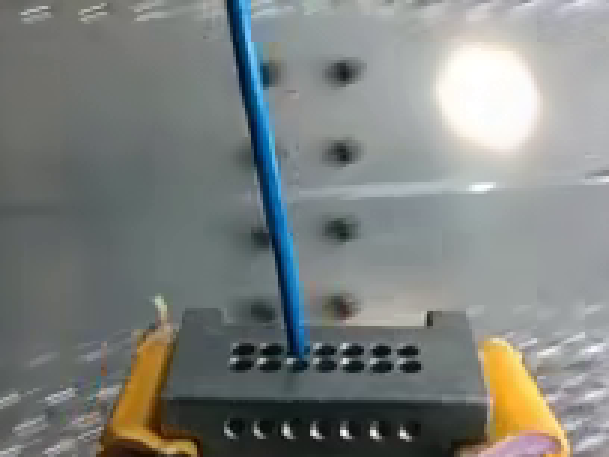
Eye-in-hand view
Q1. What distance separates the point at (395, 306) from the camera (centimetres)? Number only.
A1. 36.0

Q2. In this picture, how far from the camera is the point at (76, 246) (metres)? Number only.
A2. 0.336

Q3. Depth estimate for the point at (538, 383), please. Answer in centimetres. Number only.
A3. 37.6

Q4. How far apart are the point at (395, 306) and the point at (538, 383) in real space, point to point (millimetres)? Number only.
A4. 72

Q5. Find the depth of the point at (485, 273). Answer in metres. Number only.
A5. 0.363

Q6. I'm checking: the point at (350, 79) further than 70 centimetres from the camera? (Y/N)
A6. N

